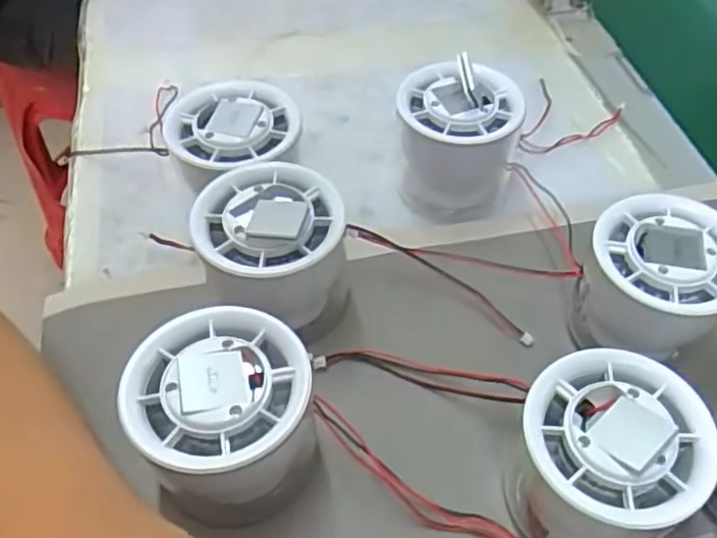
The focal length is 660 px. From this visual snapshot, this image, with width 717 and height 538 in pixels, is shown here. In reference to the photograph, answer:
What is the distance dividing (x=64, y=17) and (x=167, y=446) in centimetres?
72.7

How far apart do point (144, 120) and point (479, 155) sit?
194mm

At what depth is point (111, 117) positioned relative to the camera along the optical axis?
0.382 metres

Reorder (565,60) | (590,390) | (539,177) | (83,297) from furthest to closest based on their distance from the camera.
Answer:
1. (565,60)
2. (539,177)
3. (83,297)
4. (590,390)

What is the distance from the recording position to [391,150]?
0.351 m

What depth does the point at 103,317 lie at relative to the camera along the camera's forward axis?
0.956 feet

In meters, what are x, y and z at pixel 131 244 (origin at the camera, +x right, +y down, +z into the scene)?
(-0.105, -0.011, 0.318)

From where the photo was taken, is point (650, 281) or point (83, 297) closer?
point (650, 281)

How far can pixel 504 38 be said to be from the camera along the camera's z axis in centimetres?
42.9

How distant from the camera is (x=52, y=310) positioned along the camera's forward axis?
29.9cm

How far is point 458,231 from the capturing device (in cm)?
31.5

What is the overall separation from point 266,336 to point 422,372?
7.4 centimetres

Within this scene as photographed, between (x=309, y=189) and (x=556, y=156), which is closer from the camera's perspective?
(x=309, y=189)

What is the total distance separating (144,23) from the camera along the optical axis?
17.29 inches

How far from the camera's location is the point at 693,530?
0.223 m

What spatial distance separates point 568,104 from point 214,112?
0.654 ft

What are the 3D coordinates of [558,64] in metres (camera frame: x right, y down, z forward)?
(0.122, -0.124, 0.399)

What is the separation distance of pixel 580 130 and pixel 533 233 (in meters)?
0.081

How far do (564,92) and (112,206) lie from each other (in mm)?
255

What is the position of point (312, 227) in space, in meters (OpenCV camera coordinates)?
(-0.017, -0.015, 0.252)

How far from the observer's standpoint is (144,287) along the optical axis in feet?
0.976

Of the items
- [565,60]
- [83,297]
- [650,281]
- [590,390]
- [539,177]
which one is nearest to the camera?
[590,390]

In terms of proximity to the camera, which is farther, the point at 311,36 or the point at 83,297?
the point at 311,36
